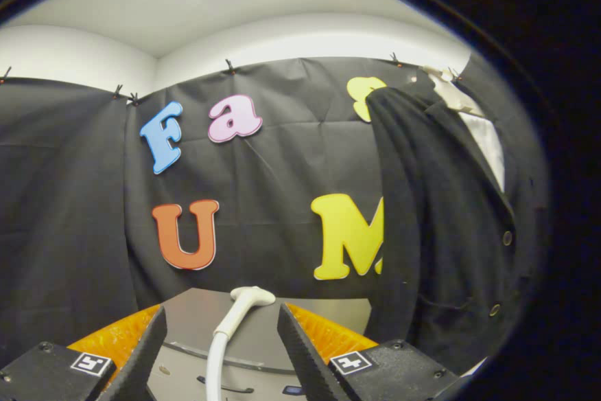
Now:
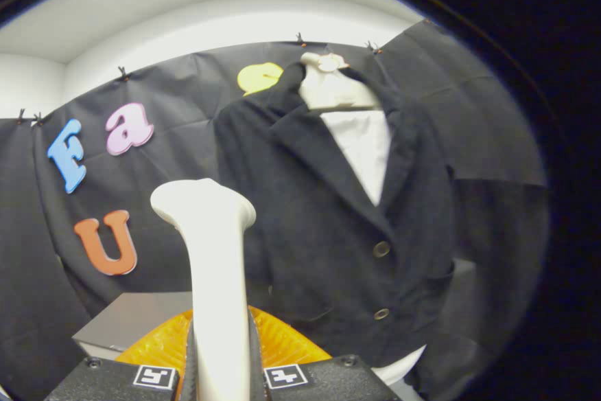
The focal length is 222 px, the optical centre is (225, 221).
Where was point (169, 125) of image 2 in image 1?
[278, 121]
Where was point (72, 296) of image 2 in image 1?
[126, 283]
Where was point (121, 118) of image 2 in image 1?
[227, 108]
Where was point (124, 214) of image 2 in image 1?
[214, 205]
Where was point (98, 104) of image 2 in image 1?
[202, 91]
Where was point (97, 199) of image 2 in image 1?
[185, 185]
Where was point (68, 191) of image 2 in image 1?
[155, 171]
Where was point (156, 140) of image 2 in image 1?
[264, 133]
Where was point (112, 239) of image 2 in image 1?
[192, 230]
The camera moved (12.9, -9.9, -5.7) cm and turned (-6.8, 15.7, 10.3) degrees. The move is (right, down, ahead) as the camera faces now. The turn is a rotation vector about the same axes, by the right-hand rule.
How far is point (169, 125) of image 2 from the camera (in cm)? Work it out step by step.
In image 1: (278, 121)
Lens distortion: too large to triangulate
Depth by eye ~ 68.1 cm
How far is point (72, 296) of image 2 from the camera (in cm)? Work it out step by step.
In image 1: (126, 283)
Lens distortion: too large to triangulate
Depth by eye ~ 83.5 cm
